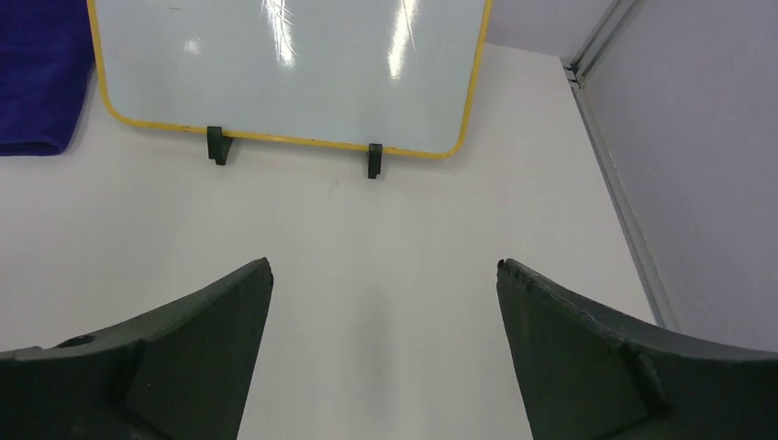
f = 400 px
Prompt: How far must the jaws travel forward to reach the level of the glossy whiteboard at pixel (x=341, y=73)?
Response: around 264 mm

Prompt: Q: lateral offset of the glossy whiteboard at pixel (x=341, y=73) from the end effector's fingertips.
Response: left 42 mm

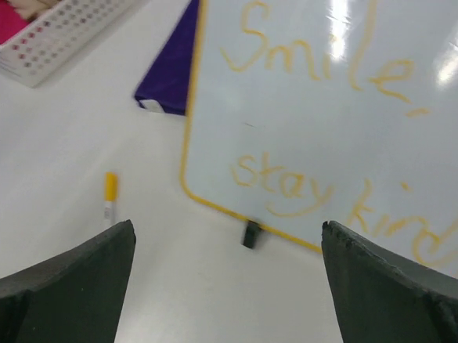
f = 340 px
Prompt: How far must the jaws travel forward to reach the level of the marker at pixel (x=111, y=178)?
Response: around 205 mm

Prompt: Q: lateral offset of the marker at pixel (x=111, y=178) from the end effector's fingertips.
Response: left 152 mm

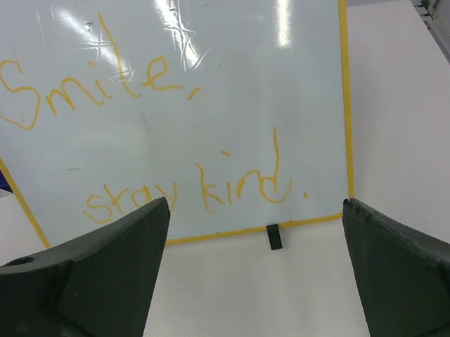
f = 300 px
Prompt: How far must the jaws travel forward to reach the level of the whiteboard at pixel (x=140, y=101)?
Response: around 142 mm

Prompt: Q: lateral offset of the whiteboard at pixel (x=140, y=101) from the end effector's fingertips.
Response: left 106 mm

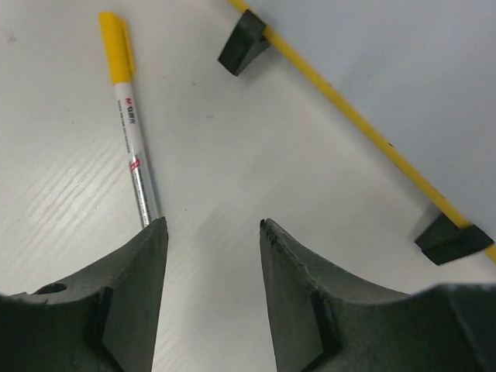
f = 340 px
Prompt: How far must the jaws travel forward to reach the level of the whiteboard at pixel (x=434, y=65)?
Response: around 47 mm

Prompt: Q: lateral offset of the whiteboard at pixel (x=434, y=65) from the end effector's fingertips.
Response: right 93 mm

